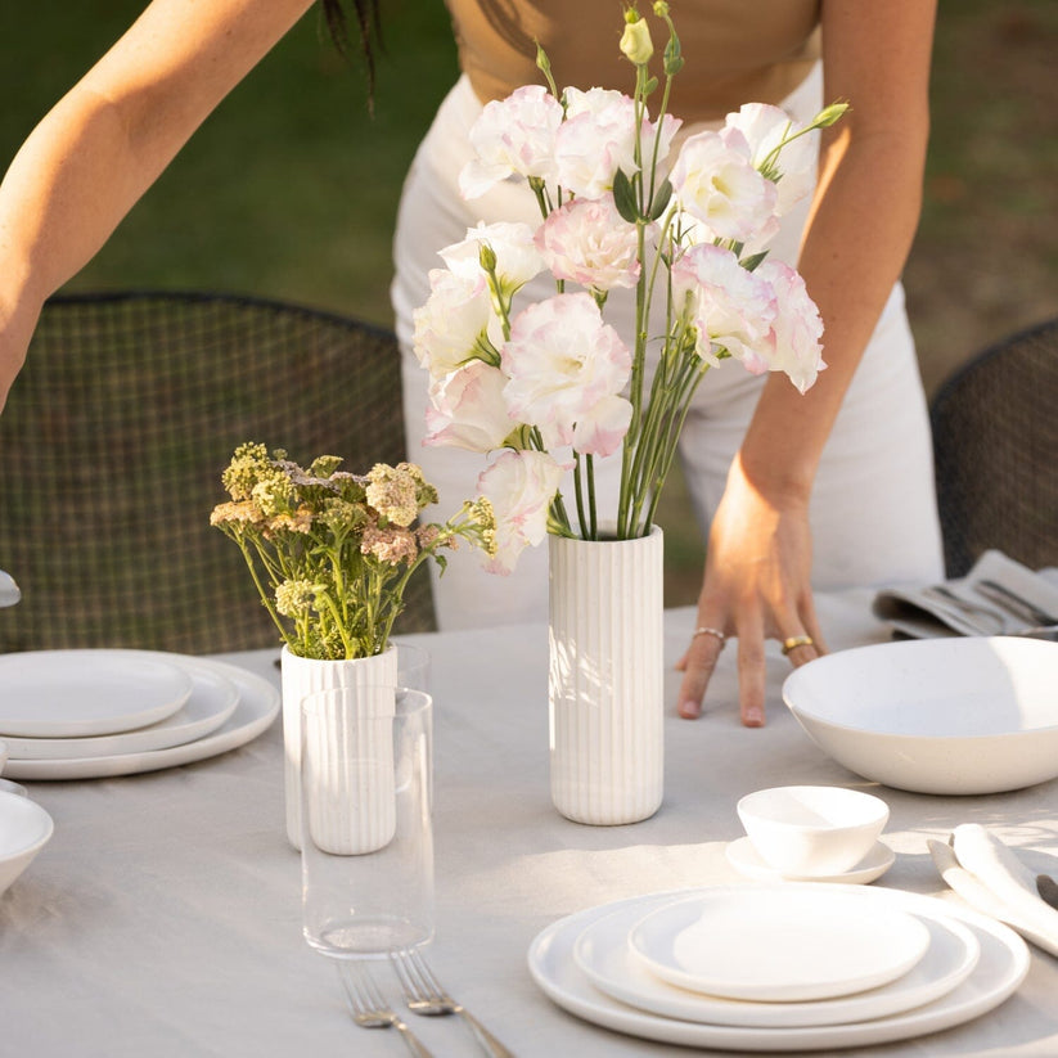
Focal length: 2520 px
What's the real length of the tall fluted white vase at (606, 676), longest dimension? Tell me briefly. I'd guess 0.18 meters.
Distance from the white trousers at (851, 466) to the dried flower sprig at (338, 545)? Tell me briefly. Just about 0.96 meters.
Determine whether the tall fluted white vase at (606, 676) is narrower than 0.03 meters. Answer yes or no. no
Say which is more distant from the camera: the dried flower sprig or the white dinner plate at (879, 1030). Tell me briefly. The dried flower sprig lies farther out.
